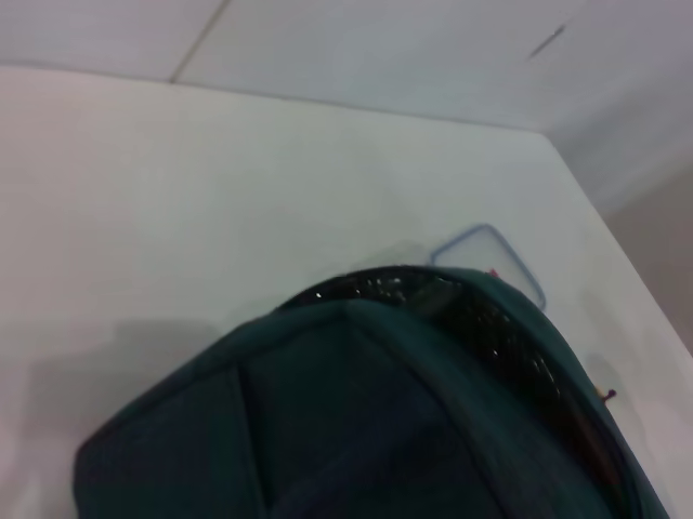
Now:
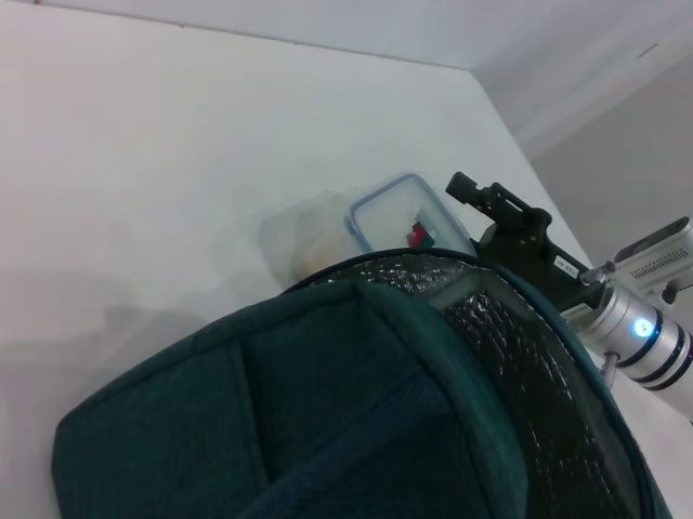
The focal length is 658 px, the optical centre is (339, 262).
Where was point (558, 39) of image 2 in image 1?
[631, 104]
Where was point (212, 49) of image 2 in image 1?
[312, 114]
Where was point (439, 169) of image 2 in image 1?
[512, 223]
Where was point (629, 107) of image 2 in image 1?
out of view
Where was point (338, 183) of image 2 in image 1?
[418, 232]
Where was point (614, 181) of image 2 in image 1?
out of view
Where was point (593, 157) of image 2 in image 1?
[672, 218]
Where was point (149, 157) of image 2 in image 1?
[259, 205]
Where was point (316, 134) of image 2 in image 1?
[399, 188]
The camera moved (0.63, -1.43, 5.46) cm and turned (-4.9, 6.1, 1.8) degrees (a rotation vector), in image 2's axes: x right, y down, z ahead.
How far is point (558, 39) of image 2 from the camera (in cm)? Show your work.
Match in image 1: (631, 104)
Lens distortion: small
Corrected for the turn = (631, 104) rotated by (4.9, -6.1, -1.8) degrees = (551, 43)
Shift in x = 551 − 558 = -7 px, too small to triangulate
Depth by eye ≈ 88.5 cm
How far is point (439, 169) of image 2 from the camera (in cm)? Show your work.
Match in image 1: (512, 223)
Lens distortion: small
Corrected for the turn = (512, 223) rotated by (4.9, -6.1, -1.8) degrees = (438, 163)
Shift in y = 163 − 169 = -6 px, too small to triangulate
Depth by eye ≈ 67.0 cm
